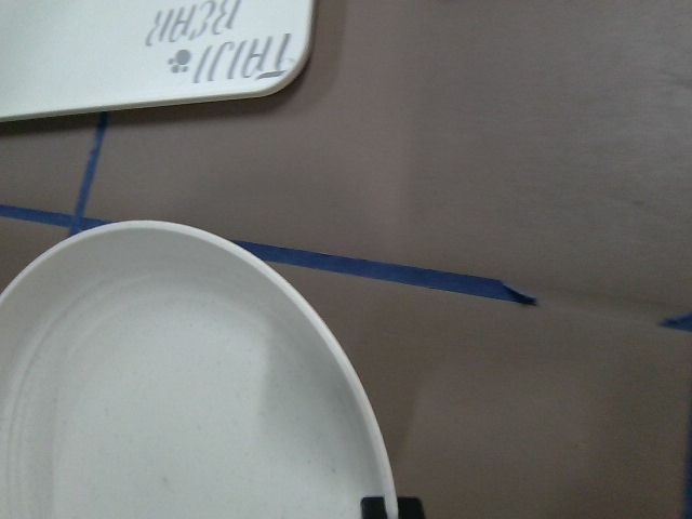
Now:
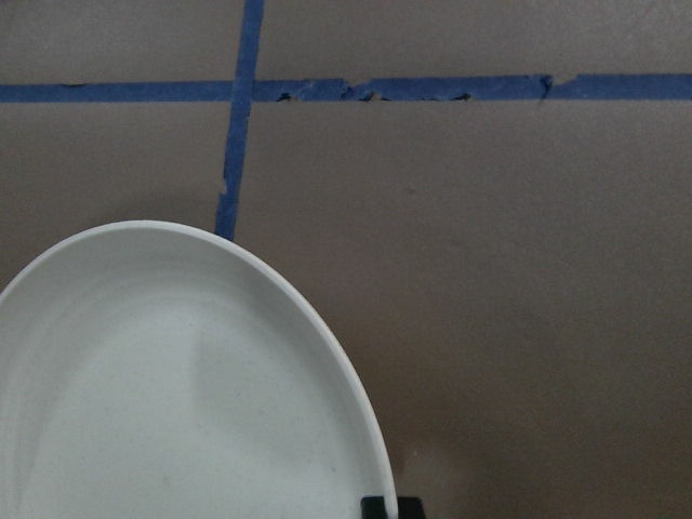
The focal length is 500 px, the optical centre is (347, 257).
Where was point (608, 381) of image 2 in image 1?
hidden
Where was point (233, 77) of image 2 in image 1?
[72, 212]
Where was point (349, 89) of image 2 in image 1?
hidden
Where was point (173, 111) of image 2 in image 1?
[43, 230]
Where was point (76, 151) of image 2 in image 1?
out of view
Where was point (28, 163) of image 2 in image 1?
out of view
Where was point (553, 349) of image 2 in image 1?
hidden
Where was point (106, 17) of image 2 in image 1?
[20, 164]
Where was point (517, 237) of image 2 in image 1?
hidden
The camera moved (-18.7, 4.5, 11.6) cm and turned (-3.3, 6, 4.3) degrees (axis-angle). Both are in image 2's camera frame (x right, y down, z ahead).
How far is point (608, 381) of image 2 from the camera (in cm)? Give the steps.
Same point in image 1: hidden, so can't triangulate
Depth: about 17.1 cm
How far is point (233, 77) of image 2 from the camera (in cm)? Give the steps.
Same point in image 1: (72, 212)
Lens distortion: small
With the camera's turn undone = (72, 212) rotated by (3.3, -6, -4.3) degrees = (-7, 203)
Shift in x = -7 - 233 = -240 px
Pixels from centre = -7 - 347 = -354 px
Depth = (focal length * move right - pixels from centre * move ahead) / shift = (500 * (-18.7) - (-354) * 11.6) / (-240) = (-9350 - (-4106.4)) / (-240) = -5243.6 / (-240) = 21.8 cm
